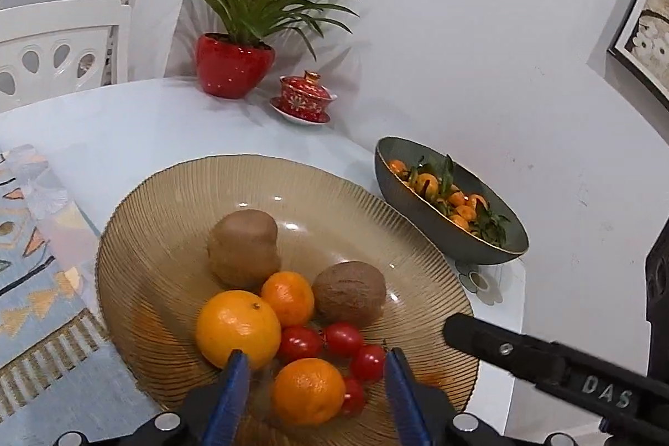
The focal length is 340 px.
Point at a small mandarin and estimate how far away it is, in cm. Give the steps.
Pixel: (287, 298)
Edge pixels: (273, 274), (307, 322)
Span in pixels = √((307 - 273)² + (322 - 274)²) = 59 px
Actual span ≈ 4.4 cm
Depth = focal length × actual span / span in pixels = 340 × 4.4 / 59 = 25.4 cm
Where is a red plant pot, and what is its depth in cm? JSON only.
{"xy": [232, 66], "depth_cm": 51.5}
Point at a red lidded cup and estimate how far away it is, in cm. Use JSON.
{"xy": [307, 96], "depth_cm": 53.5}
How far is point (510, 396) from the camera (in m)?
0.306
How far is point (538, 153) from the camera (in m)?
0.464
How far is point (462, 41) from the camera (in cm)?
44.4
